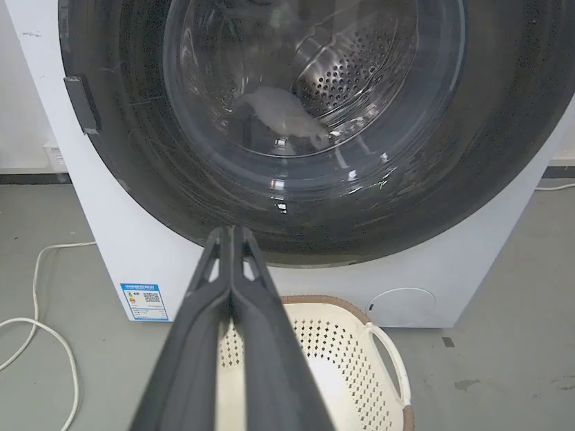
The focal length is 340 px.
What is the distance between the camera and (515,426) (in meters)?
0.557

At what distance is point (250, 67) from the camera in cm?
38.7

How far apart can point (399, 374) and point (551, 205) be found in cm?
85.3

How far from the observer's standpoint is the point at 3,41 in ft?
2.577

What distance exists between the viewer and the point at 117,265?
1.711ft

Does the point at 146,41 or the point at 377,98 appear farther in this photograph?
the point at 377,98

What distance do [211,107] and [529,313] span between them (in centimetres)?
73.8

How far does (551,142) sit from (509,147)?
0.102 metres

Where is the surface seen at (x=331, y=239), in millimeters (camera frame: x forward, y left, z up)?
(444, -55, -32)

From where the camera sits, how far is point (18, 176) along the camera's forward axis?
1035mm

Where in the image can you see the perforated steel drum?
(349, 65)

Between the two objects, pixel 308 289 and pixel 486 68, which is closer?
pixel 486 68

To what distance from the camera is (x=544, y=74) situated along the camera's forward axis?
325 mm

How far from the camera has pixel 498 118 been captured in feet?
1.155

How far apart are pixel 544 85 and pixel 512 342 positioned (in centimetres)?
53.0

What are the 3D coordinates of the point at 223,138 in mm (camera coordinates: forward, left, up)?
(427, 83, 98)

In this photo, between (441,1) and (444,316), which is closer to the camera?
(441,1)

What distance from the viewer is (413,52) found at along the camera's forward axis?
370 millimetres
